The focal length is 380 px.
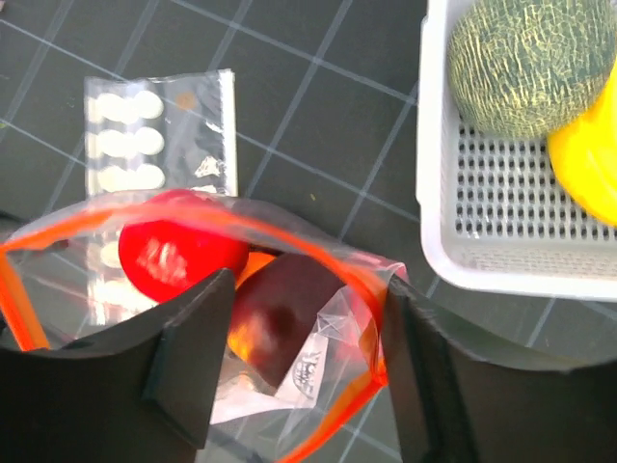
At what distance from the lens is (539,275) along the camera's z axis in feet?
0.889

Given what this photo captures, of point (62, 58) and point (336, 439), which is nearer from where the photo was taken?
point (336, 439)

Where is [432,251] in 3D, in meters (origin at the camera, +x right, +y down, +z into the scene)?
(0.089, 0.015, 0.274)

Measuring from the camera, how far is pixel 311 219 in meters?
0.391

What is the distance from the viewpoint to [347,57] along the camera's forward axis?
395mm

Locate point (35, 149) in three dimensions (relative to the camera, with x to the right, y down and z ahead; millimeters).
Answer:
(-321, -95, 437)

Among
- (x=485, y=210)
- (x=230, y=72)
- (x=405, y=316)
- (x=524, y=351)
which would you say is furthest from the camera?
(x=230, y=72)

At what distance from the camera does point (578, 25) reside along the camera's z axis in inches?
9.35

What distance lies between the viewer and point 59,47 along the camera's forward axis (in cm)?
43.9

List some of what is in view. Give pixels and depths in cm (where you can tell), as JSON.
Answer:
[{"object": "yellow banana", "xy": [588, 164], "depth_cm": 29.8}, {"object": "orange ball", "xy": [253, 265]}, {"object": "green melon", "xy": [530, 58], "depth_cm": 24.8}, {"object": "dark red fruit", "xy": [284, 319]}, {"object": "bright red ball", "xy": [178, 251], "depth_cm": 19.9}]

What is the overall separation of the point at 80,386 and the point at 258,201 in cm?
34.5

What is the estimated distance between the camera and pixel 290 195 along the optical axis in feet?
1.296

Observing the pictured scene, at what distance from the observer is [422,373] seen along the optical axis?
0.273 feet

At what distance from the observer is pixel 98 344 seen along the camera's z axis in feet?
0.227

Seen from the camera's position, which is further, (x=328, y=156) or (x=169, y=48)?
(x=169, y=48)

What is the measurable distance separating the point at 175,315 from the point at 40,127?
47.0cm

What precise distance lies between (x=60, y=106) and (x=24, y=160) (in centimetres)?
7.6

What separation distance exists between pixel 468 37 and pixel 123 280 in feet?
1.310
